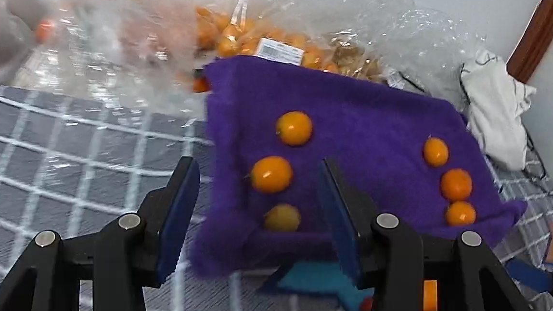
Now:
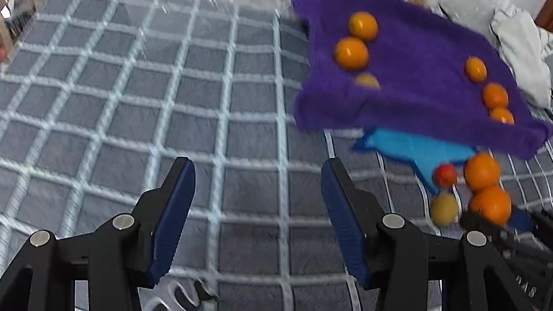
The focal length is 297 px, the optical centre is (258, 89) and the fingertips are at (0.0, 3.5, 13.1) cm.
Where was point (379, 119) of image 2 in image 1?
[299, 248]
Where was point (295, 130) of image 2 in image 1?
[194, 279]
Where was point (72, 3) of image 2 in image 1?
out of view
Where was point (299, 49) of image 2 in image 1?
[212, 169]
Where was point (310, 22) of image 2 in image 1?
[223, 139]
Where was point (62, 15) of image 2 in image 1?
out of view
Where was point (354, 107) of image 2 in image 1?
[263, 252]
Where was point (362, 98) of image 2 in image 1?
[271, 244]
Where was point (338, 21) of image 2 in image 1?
[264, 125]
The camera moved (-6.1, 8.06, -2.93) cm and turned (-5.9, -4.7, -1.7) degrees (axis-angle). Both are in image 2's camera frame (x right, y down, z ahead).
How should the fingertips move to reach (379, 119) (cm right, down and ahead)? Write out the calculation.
Match in image 1: (299, 248)
Lens distortion: too large to triangulate
Depth ≈ 23.2 cm
Right of the camera ≈ 10.1 cm
Down from the camera ≈ 2.5 cm
Offset = (right, down, depth) − fingertips = (10.1, 2.5, 23.2) − (0.0, 3.5, 13.1) = (10.1, -1.0, 10.1) cm
Between the fingers? no
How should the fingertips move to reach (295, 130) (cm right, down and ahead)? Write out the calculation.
Match in image 1: (194, 279)
Lens distortion: too large to triangulate
Depth ≈ 21.9 cm
Right of the camera = (x − centre x) × depth ÷ focal length = (295 − 258) × 21.9 ÷ 297 = 2.7 cm
Down from the camera = (y − centre y) × depth ÷ focal length = (130 − 89) × 21.9 ÷ 297 = 3.0 cm
Offset = (right, down, depth) − fingertips = (2.7, 3.0, 21.9) − (0.0, 3.5, 13.1) = (2.7, -0.5, 8.8) cm
Between the fingers? no
